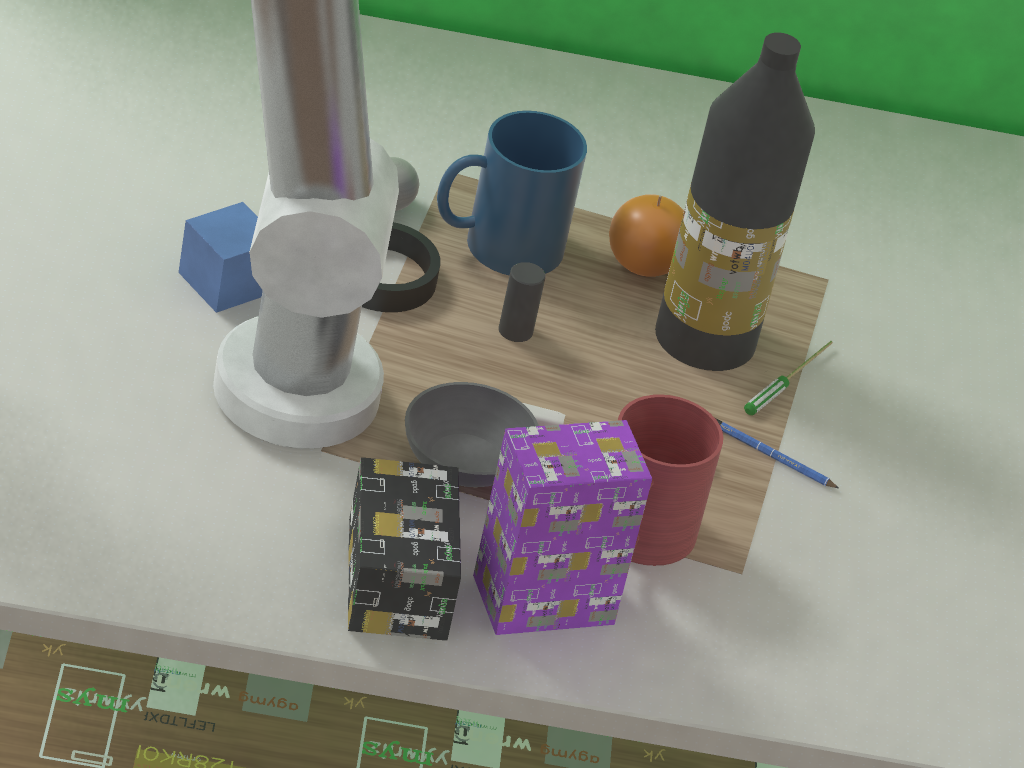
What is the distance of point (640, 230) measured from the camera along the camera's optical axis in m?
3.152

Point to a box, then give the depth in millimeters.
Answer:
[404,549], 2787 millimeters

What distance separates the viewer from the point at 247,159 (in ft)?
10.592

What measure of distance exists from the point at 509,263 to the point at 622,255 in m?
0.098

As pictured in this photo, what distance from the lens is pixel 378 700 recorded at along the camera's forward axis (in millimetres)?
3845

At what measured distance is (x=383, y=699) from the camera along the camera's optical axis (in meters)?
3.847

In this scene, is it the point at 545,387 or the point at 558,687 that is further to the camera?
the point at 545,387

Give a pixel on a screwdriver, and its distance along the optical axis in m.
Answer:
(776,387), 3.094 m

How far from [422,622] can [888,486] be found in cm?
45.7

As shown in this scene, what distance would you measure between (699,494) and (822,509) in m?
0.161

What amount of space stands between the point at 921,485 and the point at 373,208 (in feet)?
1.760

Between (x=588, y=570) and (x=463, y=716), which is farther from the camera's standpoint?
(x=463, y=716)

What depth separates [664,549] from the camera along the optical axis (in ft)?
9.550

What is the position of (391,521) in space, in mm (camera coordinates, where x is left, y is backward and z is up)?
(92, -2808, -105)

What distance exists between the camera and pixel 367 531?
2.795 metres

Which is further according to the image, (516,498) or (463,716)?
(463,716)

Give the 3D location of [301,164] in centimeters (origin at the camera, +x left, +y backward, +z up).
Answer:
(16.0, -280.3, 16.7)

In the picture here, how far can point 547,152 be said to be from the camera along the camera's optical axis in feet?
10.426

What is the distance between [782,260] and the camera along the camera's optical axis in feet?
10.650
